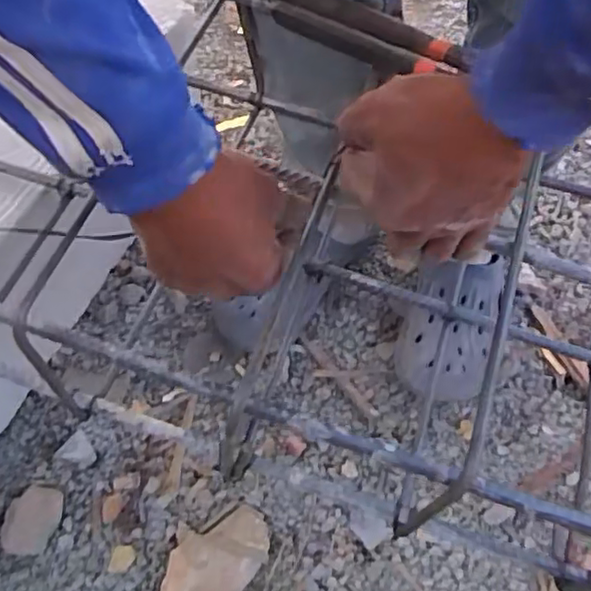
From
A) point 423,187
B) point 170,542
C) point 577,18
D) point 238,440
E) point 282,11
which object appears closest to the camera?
point 577,18

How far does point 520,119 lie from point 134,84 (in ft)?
0.529

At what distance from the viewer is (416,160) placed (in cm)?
31.3

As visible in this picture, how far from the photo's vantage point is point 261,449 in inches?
25.06

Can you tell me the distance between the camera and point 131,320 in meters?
0.709

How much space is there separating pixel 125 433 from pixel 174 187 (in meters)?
0.400

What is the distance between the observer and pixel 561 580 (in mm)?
406

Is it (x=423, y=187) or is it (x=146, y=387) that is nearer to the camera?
(x=423, y=187)

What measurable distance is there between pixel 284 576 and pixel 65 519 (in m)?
0.204

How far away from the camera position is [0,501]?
0.591 m

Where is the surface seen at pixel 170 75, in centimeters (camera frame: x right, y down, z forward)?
(-5.5, -9.6, 28.6)

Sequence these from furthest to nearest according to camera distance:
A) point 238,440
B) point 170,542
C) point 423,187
1. point 238,440
2. point 170,542
3. point 423,187

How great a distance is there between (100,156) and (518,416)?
1.804 ft

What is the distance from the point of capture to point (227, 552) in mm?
558

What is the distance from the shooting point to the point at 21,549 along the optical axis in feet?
1.835

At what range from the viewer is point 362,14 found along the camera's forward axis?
47.1cm

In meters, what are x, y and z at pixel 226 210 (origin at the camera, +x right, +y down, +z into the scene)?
(-0.038, -0.046, 0.354)

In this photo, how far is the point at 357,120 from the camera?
0.321 metres

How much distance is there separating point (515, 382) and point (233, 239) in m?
0.460

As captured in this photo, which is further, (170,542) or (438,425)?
(438,425)

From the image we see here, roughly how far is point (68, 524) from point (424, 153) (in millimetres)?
468

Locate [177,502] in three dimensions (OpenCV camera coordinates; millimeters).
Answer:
(-110, 193, 600)
